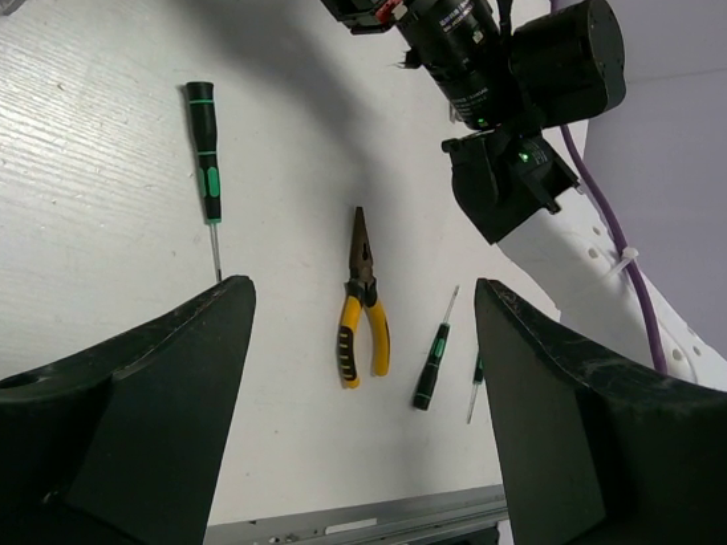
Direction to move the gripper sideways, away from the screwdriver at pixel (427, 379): left.
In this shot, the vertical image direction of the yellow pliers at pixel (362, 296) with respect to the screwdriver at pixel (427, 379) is up.
